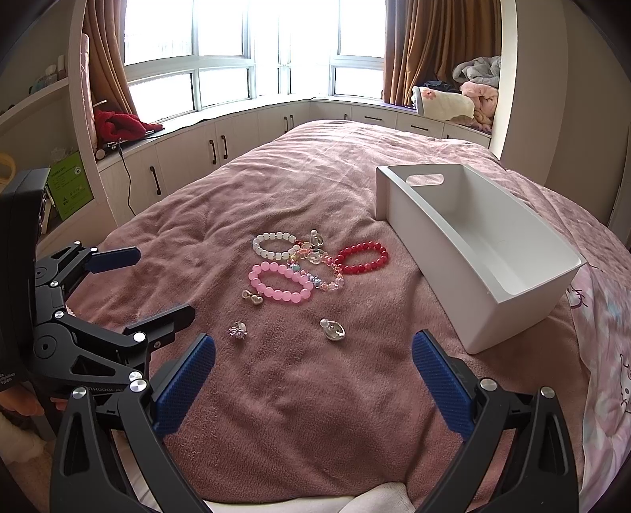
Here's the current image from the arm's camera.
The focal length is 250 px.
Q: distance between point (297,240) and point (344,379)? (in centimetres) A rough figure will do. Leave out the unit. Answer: 22
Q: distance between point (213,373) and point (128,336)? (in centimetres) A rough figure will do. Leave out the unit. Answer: 13
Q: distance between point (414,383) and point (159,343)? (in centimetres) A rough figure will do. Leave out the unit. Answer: 22
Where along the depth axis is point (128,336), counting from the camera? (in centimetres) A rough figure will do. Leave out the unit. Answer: 10
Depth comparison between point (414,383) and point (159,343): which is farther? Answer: point (414,383)
